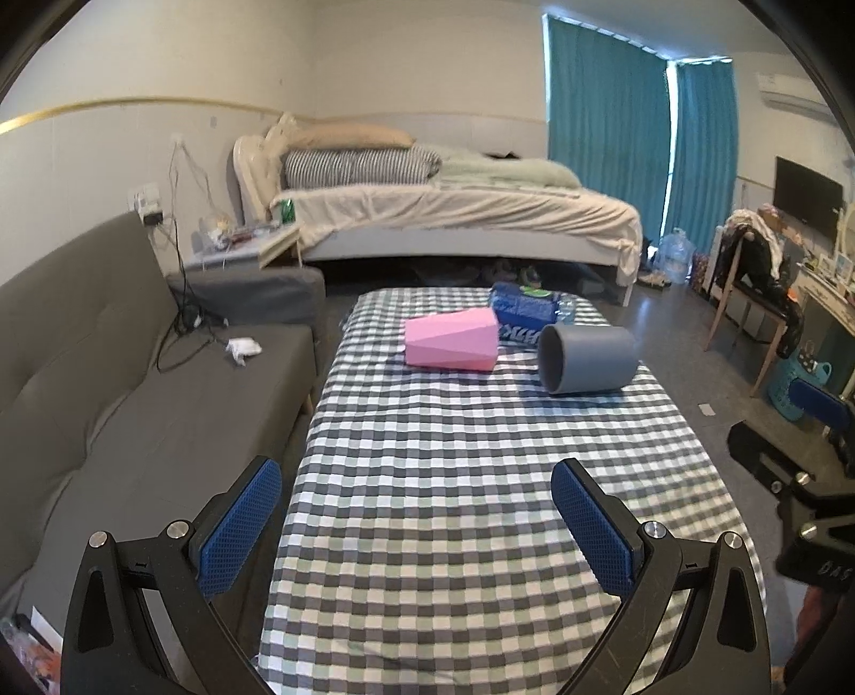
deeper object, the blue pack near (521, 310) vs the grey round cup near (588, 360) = The blue pack.
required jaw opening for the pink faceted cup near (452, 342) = 6.0 cm.
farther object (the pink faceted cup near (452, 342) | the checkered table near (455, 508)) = The pink faceted cup.
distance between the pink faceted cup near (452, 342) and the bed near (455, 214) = 131.6 cm.
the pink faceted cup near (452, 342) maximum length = 9.6 cm.
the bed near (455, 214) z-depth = 143.7 cm.
